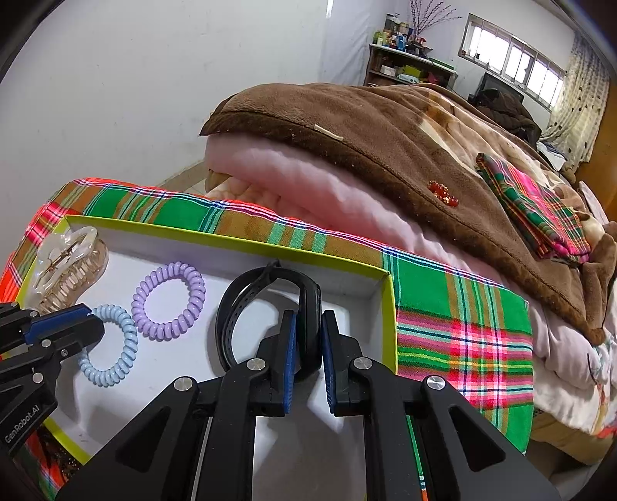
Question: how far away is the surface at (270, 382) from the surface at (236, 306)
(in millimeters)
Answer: Roughly 58 mm.

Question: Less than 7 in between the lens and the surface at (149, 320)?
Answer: Yes

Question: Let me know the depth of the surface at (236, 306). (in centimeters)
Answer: About 12.3 cm.

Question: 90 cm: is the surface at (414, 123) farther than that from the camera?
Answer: No

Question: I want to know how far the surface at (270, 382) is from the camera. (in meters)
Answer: I'd estimate 0.073 m.

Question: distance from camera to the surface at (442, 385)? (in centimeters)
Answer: About 6.1 cm.

